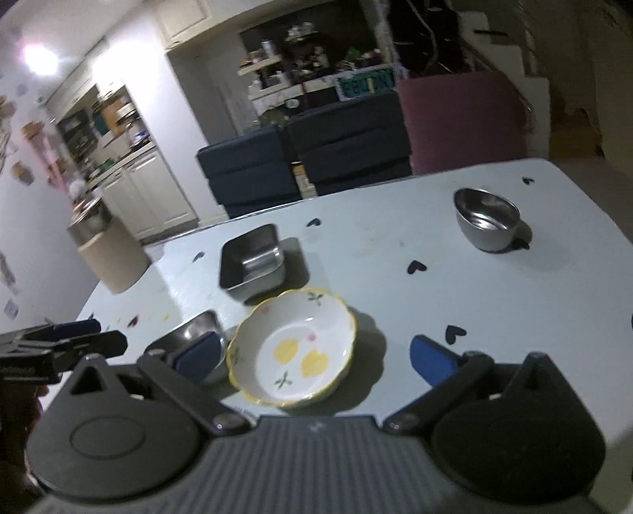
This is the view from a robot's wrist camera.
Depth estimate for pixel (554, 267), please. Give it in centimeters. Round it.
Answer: 29 centimeters.
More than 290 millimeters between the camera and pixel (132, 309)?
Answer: Yes.
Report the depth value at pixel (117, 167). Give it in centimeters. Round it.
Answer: 206 centimeters.
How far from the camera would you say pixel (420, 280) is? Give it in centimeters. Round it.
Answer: 36 centimeters.
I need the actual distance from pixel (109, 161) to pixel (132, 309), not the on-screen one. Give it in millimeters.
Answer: 2916 millimeters.
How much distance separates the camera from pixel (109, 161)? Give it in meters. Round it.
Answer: 2.42 meters.
